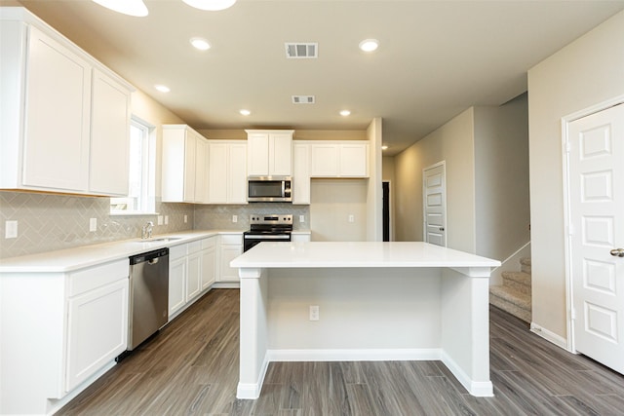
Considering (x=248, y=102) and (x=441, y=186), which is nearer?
(x=248, y=102)

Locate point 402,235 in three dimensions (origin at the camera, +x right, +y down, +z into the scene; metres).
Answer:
(2.31, 0.70, 7.18)

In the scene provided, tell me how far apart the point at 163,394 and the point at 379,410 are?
1.45m

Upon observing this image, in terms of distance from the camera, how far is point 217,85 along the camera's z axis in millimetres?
3293

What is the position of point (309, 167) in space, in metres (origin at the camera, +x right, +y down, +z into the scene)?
(-0.04, -0.70, 4.79)

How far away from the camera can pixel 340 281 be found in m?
2.33

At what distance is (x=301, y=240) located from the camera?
4551 mm

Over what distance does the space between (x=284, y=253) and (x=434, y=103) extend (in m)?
3.15

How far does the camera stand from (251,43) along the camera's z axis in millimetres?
2479

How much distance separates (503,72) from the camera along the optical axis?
3004 millimetres

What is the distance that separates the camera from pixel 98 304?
1.99 meters

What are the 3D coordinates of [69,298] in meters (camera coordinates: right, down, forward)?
(-1.50, 0.56, 1.73)

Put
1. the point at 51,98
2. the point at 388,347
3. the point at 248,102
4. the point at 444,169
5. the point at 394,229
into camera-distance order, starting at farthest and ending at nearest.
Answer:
the point at 394,229 → the point at 444,169 → the point at 248,102 → the point at 388,347 → the point at 51,98

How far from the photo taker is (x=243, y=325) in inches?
73.5

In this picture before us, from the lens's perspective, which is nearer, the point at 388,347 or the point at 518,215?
the point at 388,347

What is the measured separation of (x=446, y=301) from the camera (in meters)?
2.27

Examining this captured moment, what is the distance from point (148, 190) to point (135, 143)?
0.62m

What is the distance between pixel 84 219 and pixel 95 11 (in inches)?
67.3

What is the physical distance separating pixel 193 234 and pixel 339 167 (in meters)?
2.55

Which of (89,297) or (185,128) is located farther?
(185,128)

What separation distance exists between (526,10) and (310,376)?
3163mm

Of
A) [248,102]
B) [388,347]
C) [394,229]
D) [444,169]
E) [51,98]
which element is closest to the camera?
[51,98]

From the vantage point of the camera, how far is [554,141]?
2.67m
